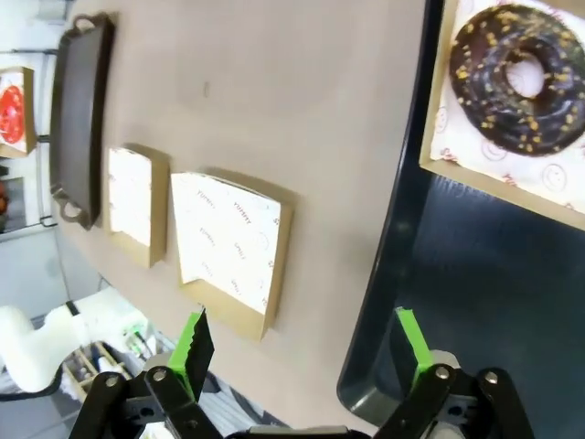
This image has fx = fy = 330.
Input: Which lies at a shorter distance from the camera: pixel (214,210) or pixel (569,131)?
Output: pixel (569,131)
Input: What distance separates pixel (132,179) from the camera?
Output: 40.7 cm
Input: How far away does pixel (540,258) sit from the point where this was shot?
Output: 17.9 cm
Input: hey which is further back, pixel (485,47) or pixel (508,252)
Output: pixel (508,252)
